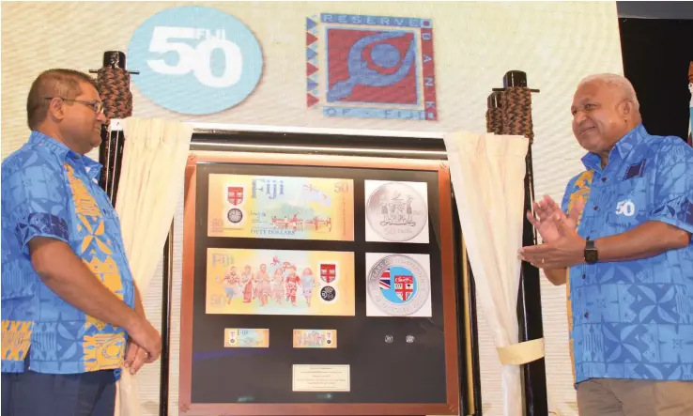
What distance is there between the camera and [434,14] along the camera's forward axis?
401cm

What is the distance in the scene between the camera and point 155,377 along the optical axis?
3346 millimetres

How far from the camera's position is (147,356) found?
208cm

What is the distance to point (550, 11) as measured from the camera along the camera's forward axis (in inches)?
163

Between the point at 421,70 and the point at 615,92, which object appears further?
the point at 421,70

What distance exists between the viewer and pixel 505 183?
3273 mm

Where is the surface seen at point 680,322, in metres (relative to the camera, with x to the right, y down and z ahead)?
(0.98, 0.33, 2.10)

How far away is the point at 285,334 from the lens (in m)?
3.20

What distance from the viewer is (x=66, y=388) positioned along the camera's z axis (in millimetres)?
1853

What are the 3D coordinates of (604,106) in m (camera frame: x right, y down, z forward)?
(0.87, -0.34, 2.42)

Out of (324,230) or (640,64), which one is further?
(640,64)

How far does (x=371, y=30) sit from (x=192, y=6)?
0.96m

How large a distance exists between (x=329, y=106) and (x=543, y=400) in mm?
1806

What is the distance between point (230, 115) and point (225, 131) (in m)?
0.64

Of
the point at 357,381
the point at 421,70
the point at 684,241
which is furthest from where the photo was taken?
the point at 421,70

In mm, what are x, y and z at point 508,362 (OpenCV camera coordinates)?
(682, 648, 3025)

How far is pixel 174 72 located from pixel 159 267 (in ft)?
3.29

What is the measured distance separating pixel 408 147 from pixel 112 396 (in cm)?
170

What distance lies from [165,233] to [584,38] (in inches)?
104

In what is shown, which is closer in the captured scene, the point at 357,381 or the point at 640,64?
the point at 357,381

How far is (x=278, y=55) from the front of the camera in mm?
3812

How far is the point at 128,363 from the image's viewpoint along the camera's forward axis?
2.07 meters

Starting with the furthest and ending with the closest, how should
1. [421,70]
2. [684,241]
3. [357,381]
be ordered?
[421,70], [357,381], [684,241]
